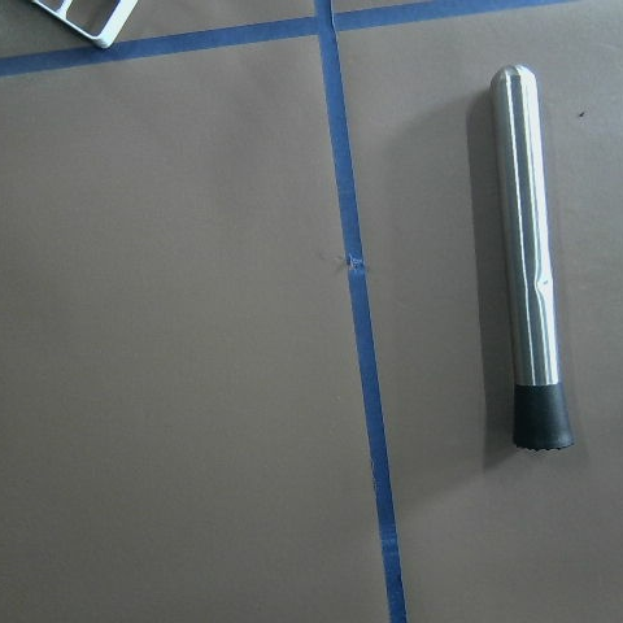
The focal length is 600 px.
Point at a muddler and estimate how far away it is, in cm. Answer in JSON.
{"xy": [531, 312], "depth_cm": 32.9}
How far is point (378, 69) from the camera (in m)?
0.34
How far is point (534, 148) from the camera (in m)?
0.33
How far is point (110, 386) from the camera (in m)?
0.35
